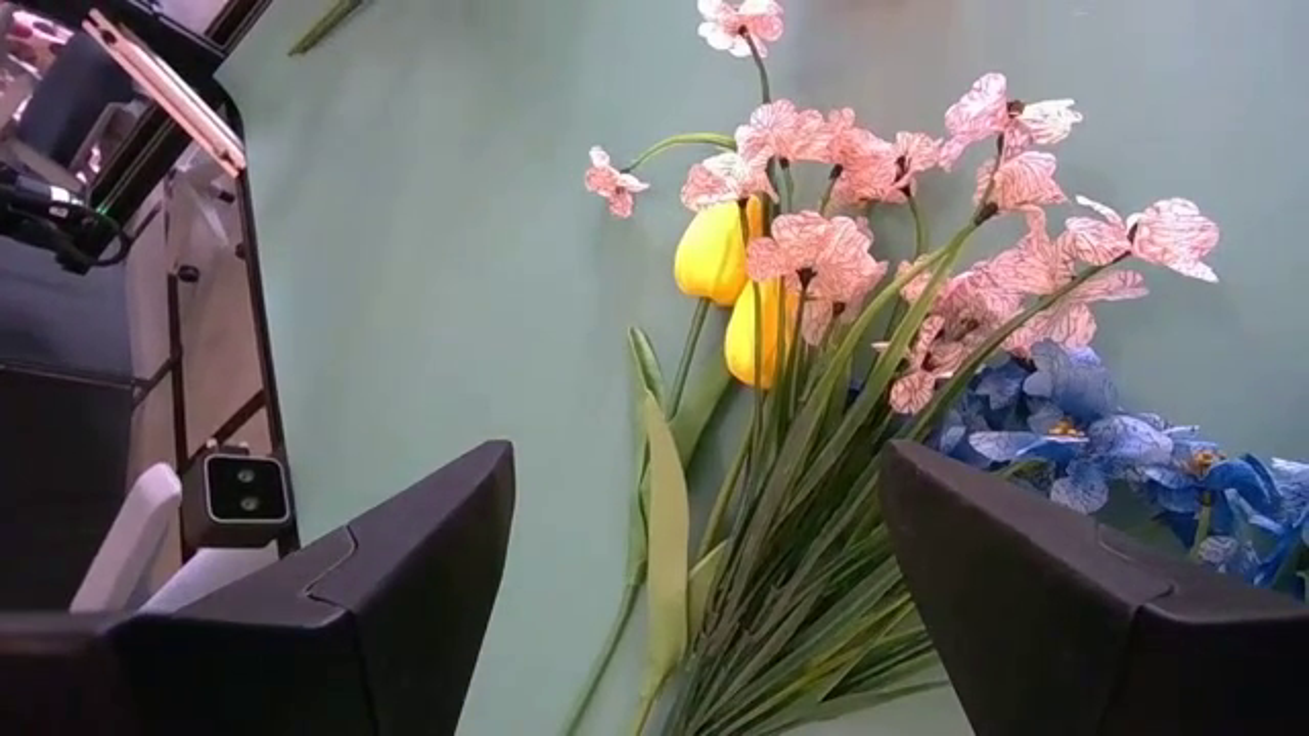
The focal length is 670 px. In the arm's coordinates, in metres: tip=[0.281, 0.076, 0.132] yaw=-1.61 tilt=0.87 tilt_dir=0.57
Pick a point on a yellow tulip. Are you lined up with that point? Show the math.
Yellow tulip: at (710, 248)
Where the gripper would land if it went straight down: (917, 527)
Gap right in the image ≈ -0.055 m
Gap up in the image ≈ 0.103 m
Image right, in the arm's axes = (cos(yaw), sin(yaw)) = (cos(-1.61), sin(-1.61)) = (-0.039, -0.999)
Image up, in the arm's axes = (-sin(yaw), cos(yaw)) = (0.999, -0.039)
Move = gap right × image right + gap up × image up = -0.055 × (-0.039, -0.999) + 0.103 × (0.999, -0.039) = (0.105, 0.051) m
Goal = tip + move = (0.281, 0.076) + (0.105, 0.051) = (0.386, 0.127) m
Length of the move = √(0.105² + 0.051²) = 0.117 m
Lined up (within 0.02 m)? 0.117 ≥ 0.02, so no
